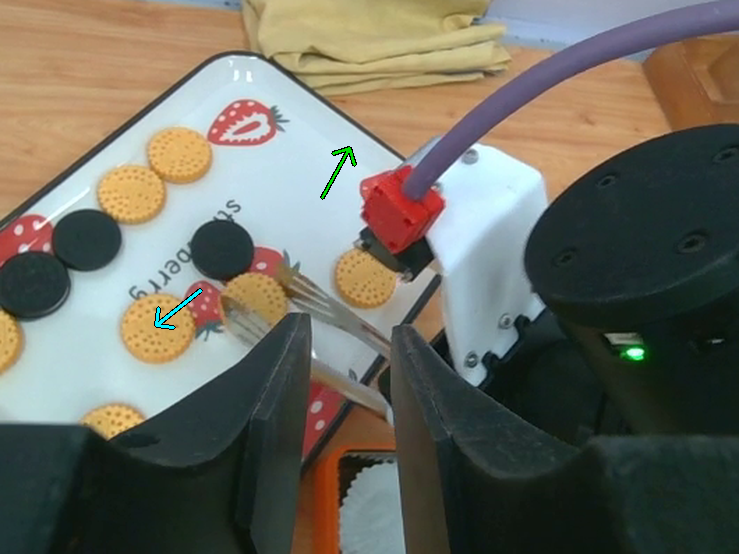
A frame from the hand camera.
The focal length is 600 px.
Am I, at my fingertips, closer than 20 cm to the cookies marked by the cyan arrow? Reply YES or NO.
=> NO
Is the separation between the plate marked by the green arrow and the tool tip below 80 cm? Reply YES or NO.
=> YES
